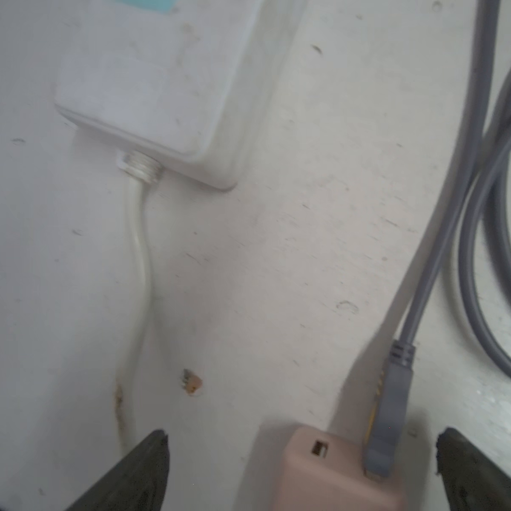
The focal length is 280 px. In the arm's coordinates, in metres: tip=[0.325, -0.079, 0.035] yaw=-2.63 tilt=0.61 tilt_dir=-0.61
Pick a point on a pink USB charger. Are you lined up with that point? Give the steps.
Pink USB charger: pixel (326, 478)
Spot straight below the gripper: (307, 411)
Error right in the image ≈ 0.011 m
Error up in the image ≈ -0.011 m
Image right, in the arm's axes = (cos(yaw), sin(yaw)) = (cos(-2.63), sin(-2.63)) = (-0.872, -0.490)
Image up, in the arm's axes = (-sin(yaw), cos(yaw)) = (0.490, -0.872)
Move = error right × image right + error up × image up = 0.011 × (-0.872, -0.490) + (-0.011) × (0.490, -0.872) = (-0.015, 0.004) m
Goal = tip + move = (0.325, -0.079) + (-0.015, 0.004) = (0.310, -0.075) m
Length of the move = √((-0.015)² + 0.004²) = 0.016 m
Lined up (within 0.02 m)? 0.016 < 0.02, so yes
